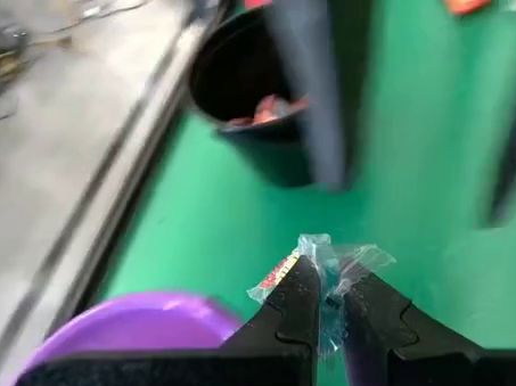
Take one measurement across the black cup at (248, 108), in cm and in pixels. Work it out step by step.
Actual size ≈ 15.2 cm
Edge pixels: (220, 28), (274, 183)
Apparent size = √((274 - 220)² + (183 - 28)²) = 164 px
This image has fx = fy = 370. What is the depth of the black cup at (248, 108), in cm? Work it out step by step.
Distance = focal length × actual size / apparent size = 370 × 15.2 / 164 = 34.3 cm
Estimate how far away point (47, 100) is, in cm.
208.6
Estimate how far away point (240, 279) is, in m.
0.34
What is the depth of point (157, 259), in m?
0.38
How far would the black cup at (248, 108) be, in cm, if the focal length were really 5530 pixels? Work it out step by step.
Distance = focal length × actual size / apparent size = 5530 × 15.2 / 164 = 512.5 cm
